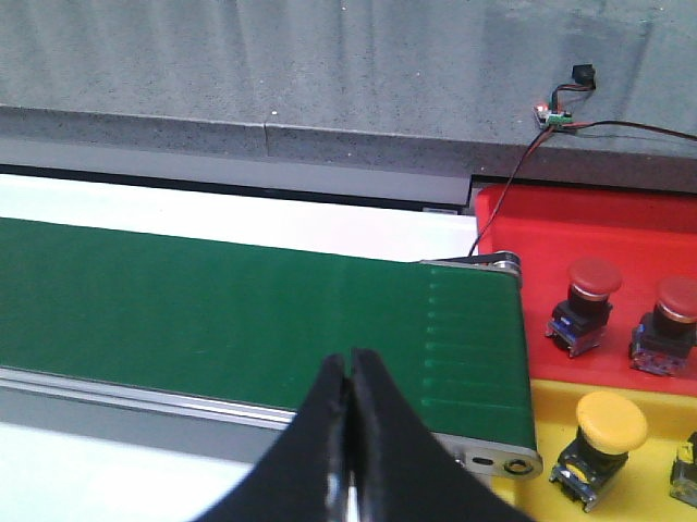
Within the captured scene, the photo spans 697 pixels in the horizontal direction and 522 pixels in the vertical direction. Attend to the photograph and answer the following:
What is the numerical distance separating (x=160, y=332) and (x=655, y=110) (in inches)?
21.39

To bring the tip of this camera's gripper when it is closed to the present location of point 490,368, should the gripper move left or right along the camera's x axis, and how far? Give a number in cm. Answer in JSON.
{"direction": "right", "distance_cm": 9.1}

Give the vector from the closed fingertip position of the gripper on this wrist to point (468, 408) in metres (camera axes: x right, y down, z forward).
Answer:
(0.071, 0.064, 0.207)

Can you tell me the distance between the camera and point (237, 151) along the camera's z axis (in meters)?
0.586

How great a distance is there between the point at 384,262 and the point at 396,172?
181 millimetres

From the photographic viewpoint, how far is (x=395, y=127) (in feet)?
1.816

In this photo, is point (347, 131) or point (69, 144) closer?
point (347, 131)

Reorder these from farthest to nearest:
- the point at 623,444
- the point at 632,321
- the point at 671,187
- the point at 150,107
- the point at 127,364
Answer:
the point at 150,107, the point at 671,187, the point at 632,321, the point at 127,364, the point at 623,444

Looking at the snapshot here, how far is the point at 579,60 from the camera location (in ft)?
2.277

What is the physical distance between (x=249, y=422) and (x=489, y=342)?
165mm

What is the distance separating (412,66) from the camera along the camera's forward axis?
681 millimetres

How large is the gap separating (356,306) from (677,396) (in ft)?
0.750

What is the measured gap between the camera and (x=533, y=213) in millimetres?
575

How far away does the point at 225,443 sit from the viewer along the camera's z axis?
387mm

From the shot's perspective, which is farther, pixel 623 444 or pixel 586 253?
pixel 586 253

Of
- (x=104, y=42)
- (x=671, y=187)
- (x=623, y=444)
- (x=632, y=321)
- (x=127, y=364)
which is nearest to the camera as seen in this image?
(x=623, y=444)

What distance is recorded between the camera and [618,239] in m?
0.552

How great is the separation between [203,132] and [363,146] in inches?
6.82

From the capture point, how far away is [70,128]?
0.605 m

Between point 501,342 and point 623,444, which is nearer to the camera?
point 623,444

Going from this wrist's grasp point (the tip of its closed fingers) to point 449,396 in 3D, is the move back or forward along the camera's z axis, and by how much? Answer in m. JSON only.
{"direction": "forward", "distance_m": 0.214}

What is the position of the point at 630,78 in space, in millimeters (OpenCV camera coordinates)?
(340, -202, 645)

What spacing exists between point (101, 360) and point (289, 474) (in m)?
0.327

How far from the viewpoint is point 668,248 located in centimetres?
54.0

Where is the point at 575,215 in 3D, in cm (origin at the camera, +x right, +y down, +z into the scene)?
(24.2, -3.4, 56.7)

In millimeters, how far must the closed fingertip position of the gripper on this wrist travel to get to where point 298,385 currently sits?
230

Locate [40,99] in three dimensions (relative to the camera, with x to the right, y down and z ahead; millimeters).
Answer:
(-342, -168, 609)
